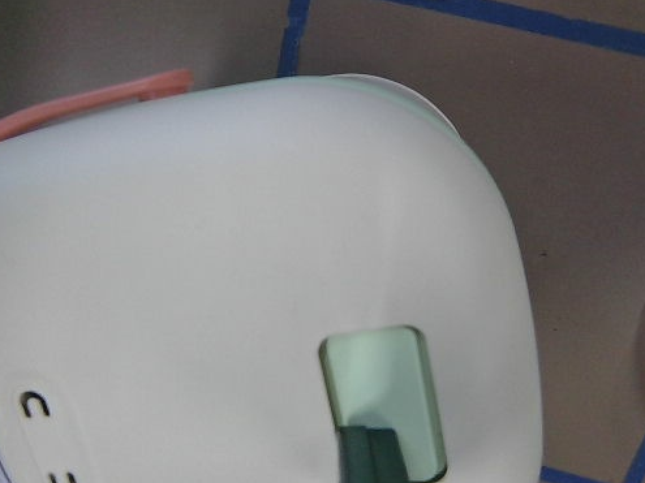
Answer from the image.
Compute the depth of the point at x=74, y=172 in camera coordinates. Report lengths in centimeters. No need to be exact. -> About 15 cm.
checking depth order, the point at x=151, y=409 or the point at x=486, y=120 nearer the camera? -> It's the point at x=151, y=409.
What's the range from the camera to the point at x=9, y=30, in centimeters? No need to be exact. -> 33 cm, roughly.
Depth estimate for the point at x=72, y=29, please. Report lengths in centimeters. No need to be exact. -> Maybe 32 cm.
